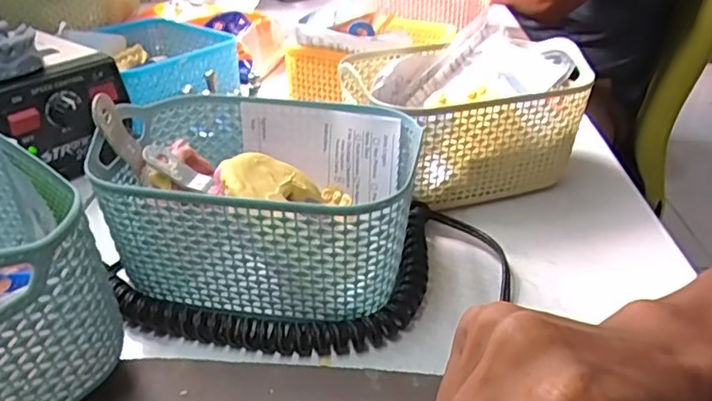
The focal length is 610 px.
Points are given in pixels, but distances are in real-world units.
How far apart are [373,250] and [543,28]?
84.9 centimetres

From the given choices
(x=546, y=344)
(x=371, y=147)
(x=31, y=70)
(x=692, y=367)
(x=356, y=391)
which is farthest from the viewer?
(x=31, y=70)

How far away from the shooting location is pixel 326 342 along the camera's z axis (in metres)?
0.306

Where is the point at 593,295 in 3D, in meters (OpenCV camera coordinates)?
(0.136, 0.055, 0.348)

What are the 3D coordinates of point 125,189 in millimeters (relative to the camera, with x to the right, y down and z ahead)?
(-108, -5, 283)

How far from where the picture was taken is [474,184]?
0.410m

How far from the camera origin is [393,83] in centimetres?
46.0

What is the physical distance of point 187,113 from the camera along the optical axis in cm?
38.2

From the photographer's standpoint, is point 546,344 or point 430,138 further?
point 430,138

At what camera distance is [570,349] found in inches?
6.91

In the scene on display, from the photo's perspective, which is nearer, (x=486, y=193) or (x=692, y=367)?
(x=692, y=367)

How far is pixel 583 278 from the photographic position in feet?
1.192

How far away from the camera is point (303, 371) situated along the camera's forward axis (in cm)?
29.3

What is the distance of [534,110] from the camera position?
39.1 centimetres

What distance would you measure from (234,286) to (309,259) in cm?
4.6

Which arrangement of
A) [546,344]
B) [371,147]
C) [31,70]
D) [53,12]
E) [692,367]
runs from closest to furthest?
[546,344] < [692,367] < [371,147] < [31,70] < [53,12]

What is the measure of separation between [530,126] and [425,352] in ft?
0.570

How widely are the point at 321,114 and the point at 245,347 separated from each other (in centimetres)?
14.8

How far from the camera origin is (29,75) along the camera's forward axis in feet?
1.347

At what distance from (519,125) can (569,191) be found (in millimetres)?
84

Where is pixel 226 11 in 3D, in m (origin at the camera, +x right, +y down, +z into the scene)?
(-0.136, -0.199, 0.639)

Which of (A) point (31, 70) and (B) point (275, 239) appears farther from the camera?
(A) point (31, 70)
